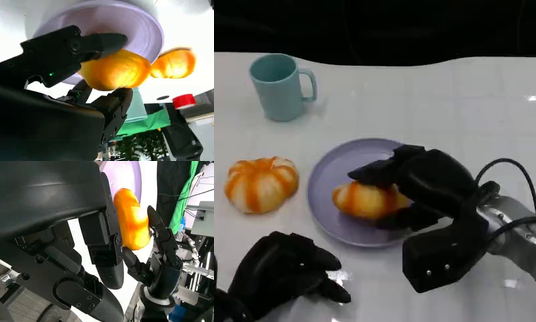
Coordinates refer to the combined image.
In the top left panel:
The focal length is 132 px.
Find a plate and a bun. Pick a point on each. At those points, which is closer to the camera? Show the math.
Plate: pixel (130, 23), depth ≈ 17.5 cm
Bun: pixel (173, 63), depth ≈ 25.6 cm
Comparison: 17.5 < 25.6
Closer to the camera: plate
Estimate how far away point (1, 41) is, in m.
0.176
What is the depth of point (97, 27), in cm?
17.6
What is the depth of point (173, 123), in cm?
119.2
